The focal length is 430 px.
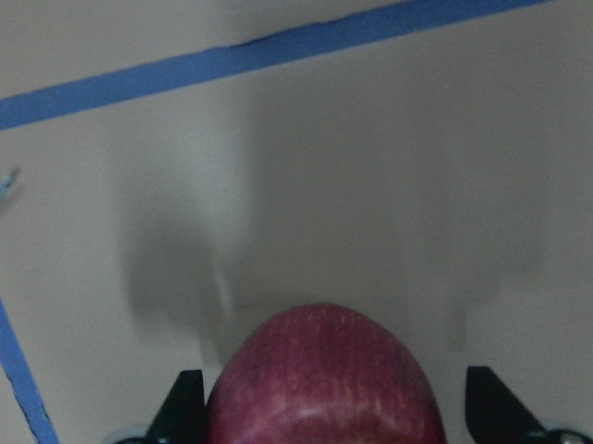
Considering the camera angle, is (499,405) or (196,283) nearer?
(499,405)

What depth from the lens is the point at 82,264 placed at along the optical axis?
150 millimetres

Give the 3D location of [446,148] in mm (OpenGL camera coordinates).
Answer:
(49, 25, -142)

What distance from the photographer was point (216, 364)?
0.16 m

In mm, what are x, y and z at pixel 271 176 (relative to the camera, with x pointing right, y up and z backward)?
(-9, 16, -144)

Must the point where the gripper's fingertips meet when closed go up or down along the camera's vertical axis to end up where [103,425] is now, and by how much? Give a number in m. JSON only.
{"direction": "down", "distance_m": 0.020}

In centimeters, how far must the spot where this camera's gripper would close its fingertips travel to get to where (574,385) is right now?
9.2

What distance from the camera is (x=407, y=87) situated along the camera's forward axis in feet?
0.45

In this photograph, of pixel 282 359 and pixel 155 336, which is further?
pixel 155 336

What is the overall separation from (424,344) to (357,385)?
57 mm

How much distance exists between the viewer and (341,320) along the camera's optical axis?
134mm

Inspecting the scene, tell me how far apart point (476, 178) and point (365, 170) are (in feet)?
0.12

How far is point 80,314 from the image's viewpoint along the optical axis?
0.15m

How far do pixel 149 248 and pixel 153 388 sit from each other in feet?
0.18

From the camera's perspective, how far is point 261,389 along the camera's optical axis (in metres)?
0.11

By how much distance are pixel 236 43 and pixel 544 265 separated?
0.13m

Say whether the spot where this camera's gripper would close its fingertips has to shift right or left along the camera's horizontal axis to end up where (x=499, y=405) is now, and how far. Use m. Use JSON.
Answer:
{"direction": "right", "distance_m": 0.044}

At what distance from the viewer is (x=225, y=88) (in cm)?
13.8

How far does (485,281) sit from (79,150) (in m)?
0.15

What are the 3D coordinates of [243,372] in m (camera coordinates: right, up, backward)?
(-0.016, -0.043, -0.123)

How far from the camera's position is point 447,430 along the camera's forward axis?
0.549 ft

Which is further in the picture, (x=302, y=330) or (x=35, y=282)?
(x=35, y=282)

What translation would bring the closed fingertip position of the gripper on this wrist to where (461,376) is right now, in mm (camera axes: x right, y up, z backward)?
(49, 0, -1)

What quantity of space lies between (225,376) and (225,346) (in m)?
0.03

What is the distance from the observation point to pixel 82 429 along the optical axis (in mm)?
165
